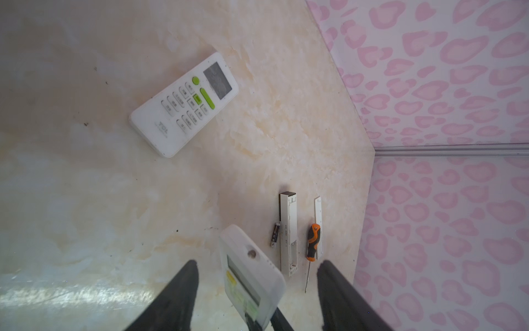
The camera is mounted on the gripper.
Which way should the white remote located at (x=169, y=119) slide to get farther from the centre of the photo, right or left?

left

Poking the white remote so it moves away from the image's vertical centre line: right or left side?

right

